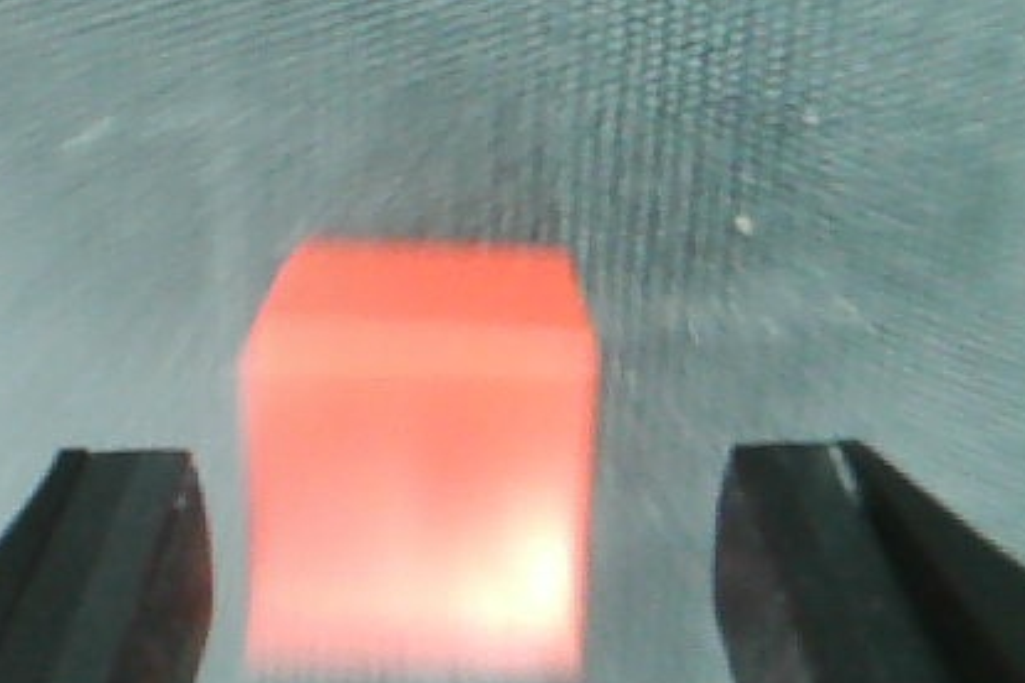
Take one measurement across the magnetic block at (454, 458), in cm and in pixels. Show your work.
Real size: about 3.6 cm
Endpoints: (244, 454), (593, 461)
Size in pixels = sqrt((593 - 244)^2 + (461 - 454)^2) = 349 px
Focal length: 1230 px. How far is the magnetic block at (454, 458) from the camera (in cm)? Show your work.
Distance = focal length * real size / size in pixels = 1230 * 3.6 / 349 = 12.7 cm
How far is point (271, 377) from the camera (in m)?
0.127
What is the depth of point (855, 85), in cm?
15.2
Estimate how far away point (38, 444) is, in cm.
16.8
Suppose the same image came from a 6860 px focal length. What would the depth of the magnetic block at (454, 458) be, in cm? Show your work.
Distance = focal length * real size / size in pixels = 6860 * 3.6 / 349 = 70.8 cm
